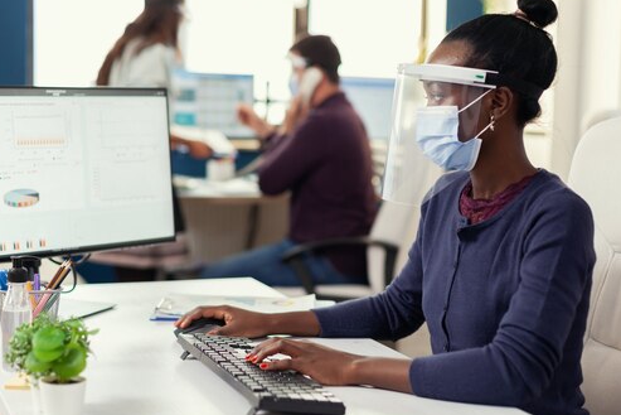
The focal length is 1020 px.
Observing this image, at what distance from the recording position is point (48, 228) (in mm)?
1957

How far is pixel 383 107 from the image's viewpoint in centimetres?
531

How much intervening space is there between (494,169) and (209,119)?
3.53m

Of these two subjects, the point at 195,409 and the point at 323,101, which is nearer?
the point at 195,409

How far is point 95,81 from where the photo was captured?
15.1 ft

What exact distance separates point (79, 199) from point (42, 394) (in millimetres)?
834

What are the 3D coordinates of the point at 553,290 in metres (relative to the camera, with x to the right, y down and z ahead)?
(0.33, 0.11, 1.39)

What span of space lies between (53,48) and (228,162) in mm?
1004

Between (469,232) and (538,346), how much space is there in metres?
0.28

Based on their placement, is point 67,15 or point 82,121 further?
point 67,15

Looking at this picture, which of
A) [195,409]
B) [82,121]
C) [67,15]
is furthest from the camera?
[67,15]

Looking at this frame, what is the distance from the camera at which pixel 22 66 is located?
176 inches

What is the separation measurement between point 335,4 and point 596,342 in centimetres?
405

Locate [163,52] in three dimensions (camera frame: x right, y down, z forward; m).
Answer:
(-0.59, -0.62, 4.07)

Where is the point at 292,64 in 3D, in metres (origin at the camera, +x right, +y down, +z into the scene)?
(-0.07, -0.54, 3.87)

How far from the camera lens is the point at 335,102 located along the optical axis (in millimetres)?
3724

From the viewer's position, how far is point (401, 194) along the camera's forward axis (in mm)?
1758

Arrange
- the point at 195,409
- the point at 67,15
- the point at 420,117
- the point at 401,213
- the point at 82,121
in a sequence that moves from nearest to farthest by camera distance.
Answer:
the point at 195,409, the point at 420,117, the point at 82,121, the point at 401,213, the point at 67,15

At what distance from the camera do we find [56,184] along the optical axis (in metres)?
1.96

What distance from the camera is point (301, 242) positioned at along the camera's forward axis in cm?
374

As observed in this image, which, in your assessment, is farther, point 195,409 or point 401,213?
point 401,213

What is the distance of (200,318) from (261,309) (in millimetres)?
213

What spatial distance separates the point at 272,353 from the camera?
1419mm
